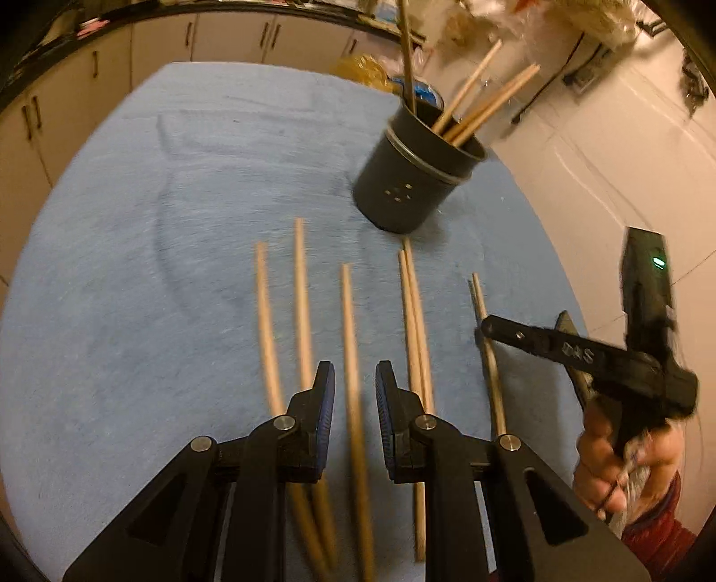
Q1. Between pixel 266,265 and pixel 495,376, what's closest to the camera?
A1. Pixel 266,265

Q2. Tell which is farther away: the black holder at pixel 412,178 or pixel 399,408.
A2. The black holder at pixel 412,178

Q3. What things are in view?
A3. In view are wooden sticks, a dark cup holding more sticks, a blue-covered table, black gripper jaws, a hand holding a black device, and cabinets in the background.

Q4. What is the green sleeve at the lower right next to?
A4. The sleeve is red, not green, and it is next to a hand holding a black device.

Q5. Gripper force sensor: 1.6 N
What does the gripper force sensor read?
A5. The gripper force sensor reads 1.6 N.

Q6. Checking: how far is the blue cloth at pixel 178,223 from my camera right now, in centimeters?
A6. 16.4 cm

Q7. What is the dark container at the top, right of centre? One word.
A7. Cup

